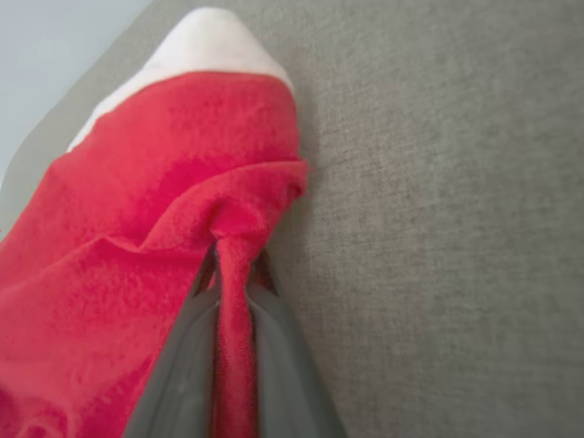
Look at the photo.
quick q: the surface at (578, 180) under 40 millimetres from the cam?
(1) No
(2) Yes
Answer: 1
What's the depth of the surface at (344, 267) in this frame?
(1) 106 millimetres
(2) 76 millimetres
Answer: 1
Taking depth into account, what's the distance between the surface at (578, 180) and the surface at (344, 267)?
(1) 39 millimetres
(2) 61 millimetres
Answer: 2
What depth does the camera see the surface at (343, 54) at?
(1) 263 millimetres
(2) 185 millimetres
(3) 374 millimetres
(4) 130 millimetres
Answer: 4
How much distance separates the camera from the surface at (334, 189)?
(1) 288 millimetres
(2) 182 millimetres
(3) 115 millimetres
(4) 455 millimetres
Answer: 3
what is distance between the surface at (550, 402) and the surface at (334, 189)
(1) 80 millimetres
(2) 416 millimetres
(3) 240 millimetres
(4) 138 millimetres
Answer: 1
